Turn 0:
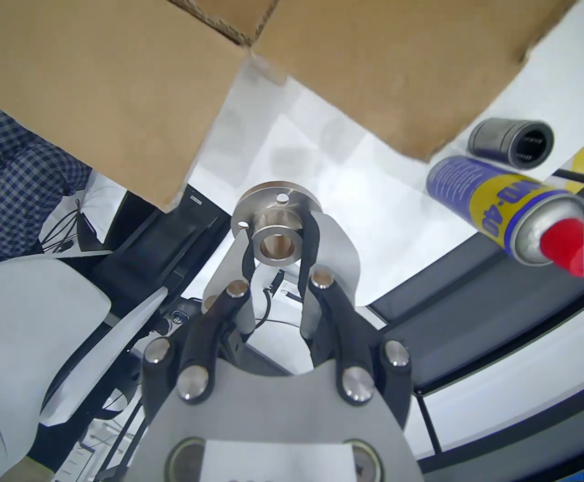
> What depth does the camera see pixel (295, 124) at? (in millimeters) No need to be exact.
Approx. 285 mm.
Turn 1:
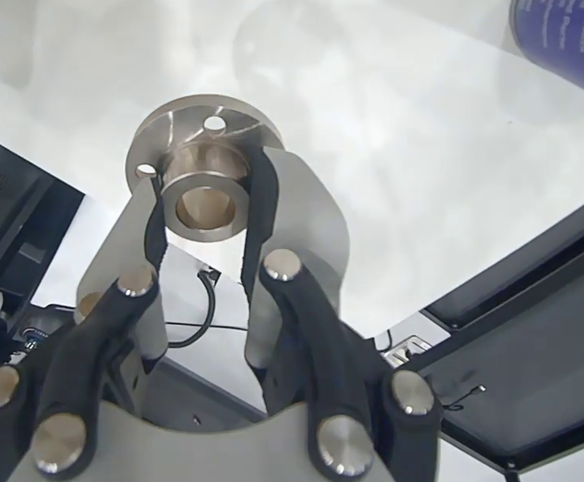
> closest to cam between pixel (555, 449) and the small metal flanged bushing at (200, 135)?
The small metal flanged bushing at (200, 135).
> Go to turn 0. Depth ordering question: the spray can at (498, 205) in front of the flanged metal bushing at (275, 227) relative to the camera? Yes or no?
No.
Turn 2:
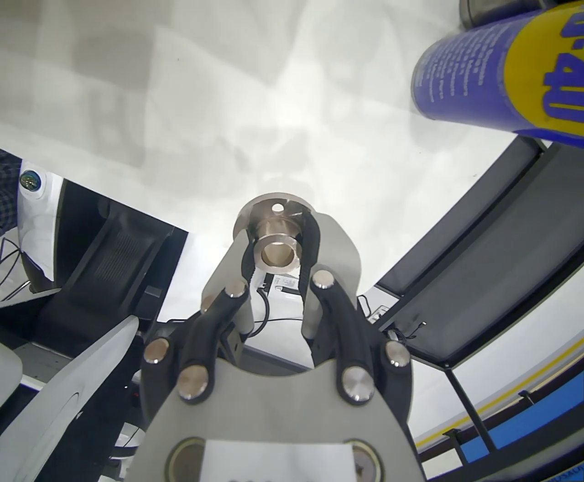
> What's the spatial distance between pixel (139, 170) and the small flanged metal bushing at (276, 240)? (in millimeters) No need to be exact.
Approx. 187 mm.
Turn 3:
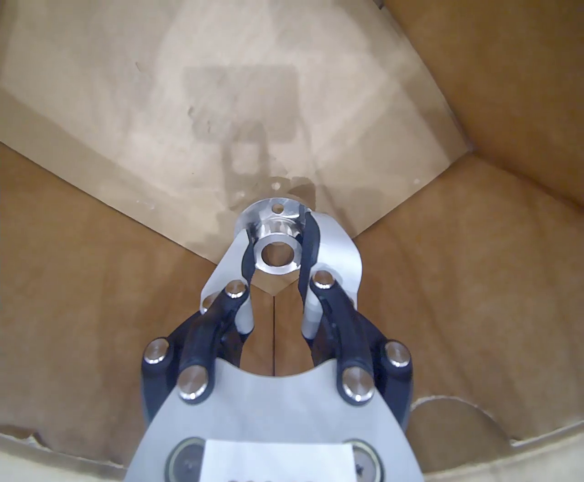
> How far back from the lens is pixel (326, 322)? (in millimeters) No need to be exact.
Approx. 79 mm.
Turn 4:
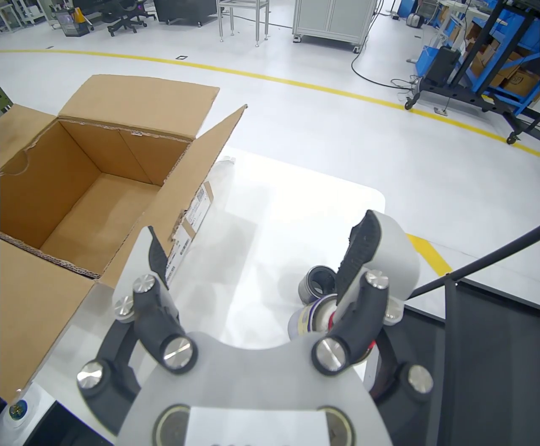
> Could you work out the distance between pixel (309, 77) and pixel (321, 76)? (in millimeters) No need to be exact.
Approx. 186 mm.
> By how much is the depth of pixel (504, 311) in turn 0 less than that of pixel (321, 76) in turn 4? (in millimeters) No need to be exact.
1835 mm.
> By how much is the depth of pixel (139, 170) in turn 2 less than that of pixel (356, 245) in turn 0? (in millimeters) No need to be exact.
134 mm.
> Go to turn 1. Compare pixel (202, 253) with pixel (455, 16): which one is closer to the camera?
Pixel (455, 16).
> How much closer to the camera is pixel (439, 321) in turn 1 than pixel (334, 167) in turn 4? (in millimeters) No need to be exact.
429 mm.
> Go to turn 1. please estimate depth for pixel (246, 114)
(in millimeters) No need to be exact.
Approx. 119 mm.
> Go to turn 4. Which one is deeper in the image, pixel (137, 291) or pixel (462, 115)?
Pixel (462, 115).
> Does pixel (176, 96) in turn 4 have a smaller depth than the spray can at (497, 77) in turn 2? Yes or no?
No.
